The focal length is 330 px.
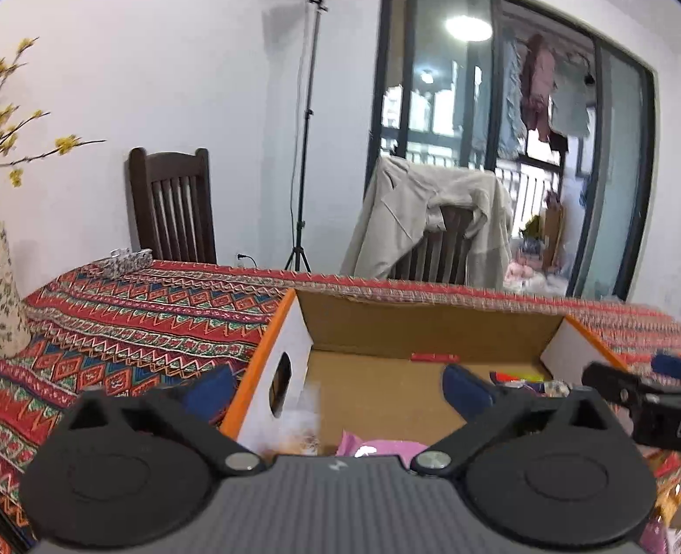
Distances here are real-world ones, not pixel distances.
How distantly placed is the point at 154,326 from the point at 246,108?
4.251 feet

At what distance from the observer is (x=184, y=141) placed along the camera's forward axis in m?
0.866

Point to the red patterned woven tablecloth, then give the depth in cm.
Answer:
(122, 309), 38.4 cm

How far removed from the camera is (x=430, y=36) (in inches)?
61.73

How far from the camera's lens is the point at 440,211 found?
107.3 centimetres

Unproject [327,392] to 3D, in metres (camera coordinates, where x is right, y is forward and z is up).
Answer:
(-0.012, 0.290, -0.106)

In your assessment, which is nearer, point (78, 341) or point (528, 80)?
point (78, 341)

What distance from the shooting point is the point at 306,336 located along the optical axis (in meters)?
0.338

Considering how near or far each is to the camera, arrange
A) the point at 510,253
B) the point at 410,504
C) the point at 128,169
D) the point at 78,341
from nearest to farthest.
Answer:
the point at 410,504, the point at 78,341, the point at 128,169, the point at 510,253

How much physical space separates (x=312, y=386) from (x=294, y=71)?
1745 millimetres

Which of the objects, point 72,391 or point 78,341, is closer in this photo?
point 72,391

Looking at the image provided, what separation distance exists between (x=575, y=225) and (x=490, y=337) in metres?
3.561

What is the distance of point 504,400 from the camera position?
3.20 inches

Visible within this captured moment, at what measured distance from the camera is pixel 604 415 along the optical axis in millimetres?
64

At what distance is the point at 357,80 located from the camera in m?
1.589

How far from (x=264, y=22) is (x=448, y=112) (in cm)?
120.5

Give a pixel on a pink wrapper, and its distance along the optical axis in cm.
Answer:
[377,447], 20.4 cm

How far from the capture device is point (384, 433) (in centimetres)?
24.7

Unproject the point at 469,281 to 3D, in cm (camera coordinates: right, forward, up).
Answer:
(45.8, 109.9, -1.5)
